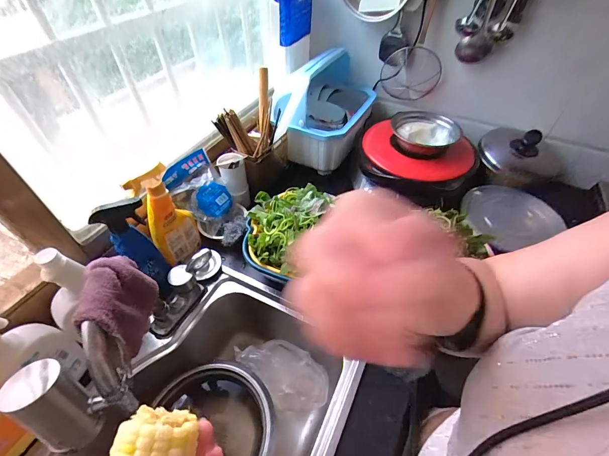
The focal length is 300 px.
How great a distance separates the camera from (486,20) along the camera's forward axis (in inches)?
29.46

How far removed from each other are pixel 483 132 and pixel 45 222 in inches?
47.75

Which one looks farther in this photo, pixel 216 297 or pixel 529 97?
pixel 529 97

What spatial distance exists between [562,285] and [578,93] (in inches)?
34.68

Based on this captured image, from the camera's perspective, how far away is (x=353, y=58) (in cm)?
91.3

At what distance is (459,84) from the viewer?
90.2 cm

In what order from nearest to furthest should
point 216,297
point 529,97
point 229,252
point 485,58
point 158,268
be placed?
point 158,268, point 216,297, point 229,252, point 485,58, point 529,97

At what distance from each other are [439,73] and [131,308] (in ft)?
3.18

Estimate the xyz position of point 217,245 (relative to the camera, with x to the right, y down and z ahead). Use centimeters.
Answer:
(-21.5, 4.4, 74.9)

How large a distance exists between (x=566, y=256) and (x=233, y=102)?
1.15 meters

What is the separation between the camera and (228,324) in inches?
29.86

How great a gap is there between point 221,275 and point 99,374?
352 millimetres

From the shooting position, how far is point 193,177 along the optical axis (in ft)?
2.43

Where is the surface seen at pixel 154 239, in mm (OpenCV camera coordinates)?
(-310, 24, 625)

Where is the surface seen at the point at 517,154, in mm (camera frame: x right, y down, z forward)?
(590, -204, 838)

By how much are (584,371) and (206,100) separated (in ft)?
3.93

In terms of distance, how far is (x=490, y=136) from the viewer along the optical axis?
0.86m

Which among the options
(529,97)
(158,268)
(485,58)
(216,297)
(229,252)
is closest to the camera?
(158,268)

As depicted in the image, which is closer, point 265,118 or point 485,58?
point 265,118

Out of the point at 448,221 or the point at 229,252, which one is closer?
the point at 448,221

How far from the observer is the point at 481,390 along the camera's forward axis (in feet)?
0.79

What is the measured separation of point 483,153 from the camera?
0.84 meters

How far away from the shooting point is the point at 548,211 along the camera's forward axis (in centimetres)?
77.3
